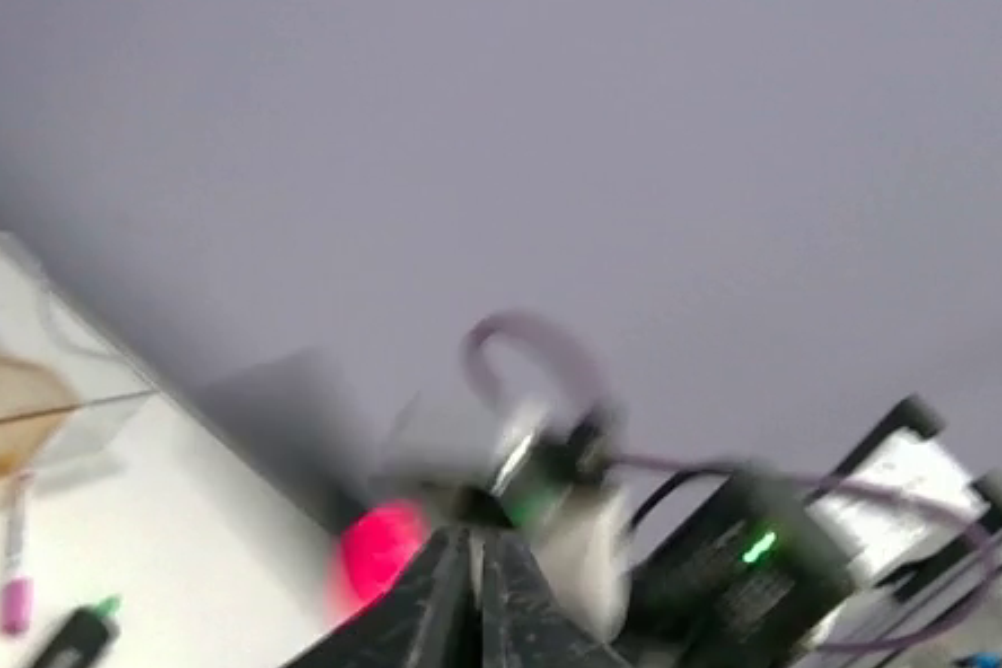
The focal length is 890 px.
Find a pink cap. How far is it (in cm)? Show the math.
Pixel: (14, 605)
Edge pixels: (15, 578), (15, 635)
Size in pixels = 635 - 578 = 57 px
True size: about 3.2 cm
Depth = focal length * true size / size in pixels = 890 * 3.2 / 57 = 50.0 cm
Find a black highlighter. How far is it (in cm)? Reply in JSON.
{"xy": [84, 637], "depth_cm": 47.5}
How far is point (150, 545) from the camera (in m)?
0.597
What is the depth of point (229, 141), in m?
0.751
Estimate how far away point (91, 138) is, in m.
0.758
